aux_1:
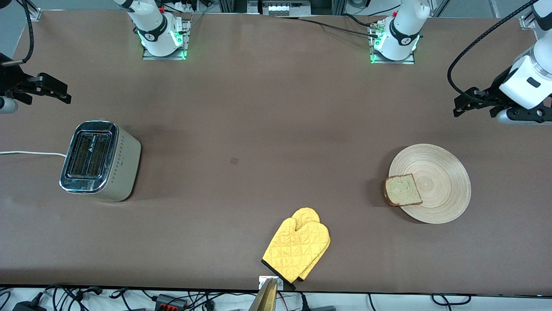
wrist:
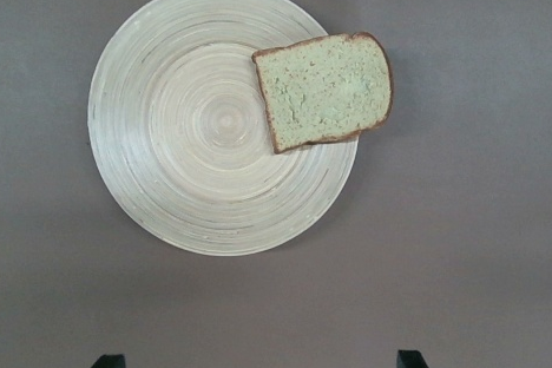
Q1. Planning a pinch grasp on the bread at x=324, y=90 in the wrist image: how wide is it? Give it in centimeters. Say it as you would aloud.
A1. fourteen centimetres

